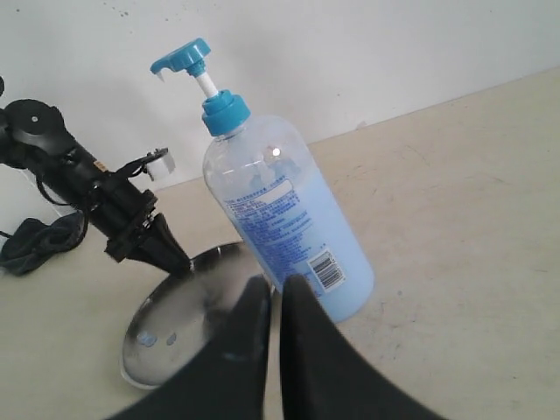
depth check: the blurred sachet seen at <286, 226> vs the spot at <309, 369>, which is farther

There isn't a blurred sachet in this view.

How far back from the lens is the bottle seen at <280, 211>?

328 millimeters

